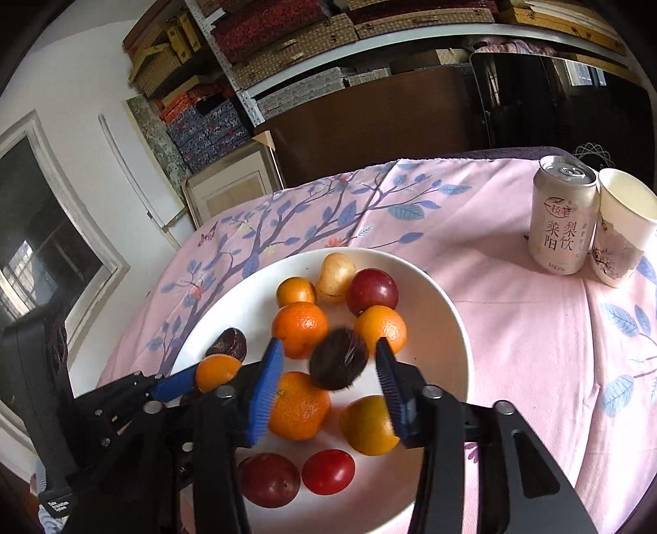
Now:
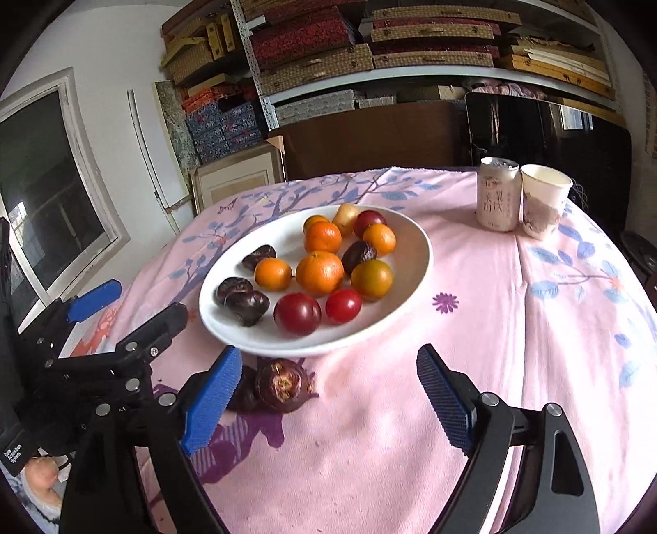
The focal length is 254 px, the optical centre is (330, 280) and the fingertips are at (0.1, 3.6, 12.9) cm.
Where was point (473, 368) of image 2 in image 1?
out of view
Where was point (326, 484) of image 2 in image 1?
out of view
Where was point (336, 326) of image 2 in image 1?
[320, 495]
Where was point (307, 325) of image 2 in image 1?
[278, 501]
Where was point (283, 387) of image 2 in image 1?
out of view
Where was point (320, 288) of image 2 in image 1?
[296, 437]
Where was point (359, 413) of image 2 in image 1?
out of view
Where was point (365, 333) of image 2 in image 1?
out of view
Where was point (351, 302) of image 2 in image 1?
[339, 472]
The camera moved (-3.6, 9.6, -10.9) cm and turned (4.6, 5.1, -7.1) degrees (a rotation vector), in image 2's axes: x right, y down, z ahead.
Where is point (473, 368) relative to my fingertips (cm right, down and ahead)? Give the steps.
In image 1: out of view, so can't triangulate
Depth by eye ~ 16.0 cm
Right of the camera ~ 10.8 cm
Down from the camera ~ 6.6 cm
From the fingertips = (right, down, depth) - fingertips = (10.8, 6.6, 16.0) - (0.1, 3.6, 12.9) = (10.7, 3.0, 3.1) cm
Between the fingers? no
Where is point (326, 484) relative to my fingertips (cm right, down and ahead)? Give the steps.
In image 1: out of view, so can't triangulate
Depth by eye ~ 12.3 cm
Right of the camera ~ -0.2 cm
Down from the camera ~ 13.1 cm
From the fingertips = (right, down, depth) - fingertips = (-0.2, 13.1, 12.3) - (0.1, 3.6, 12.9) = (-0.3, 9.5, -0.6) cm
Between the fingers? no
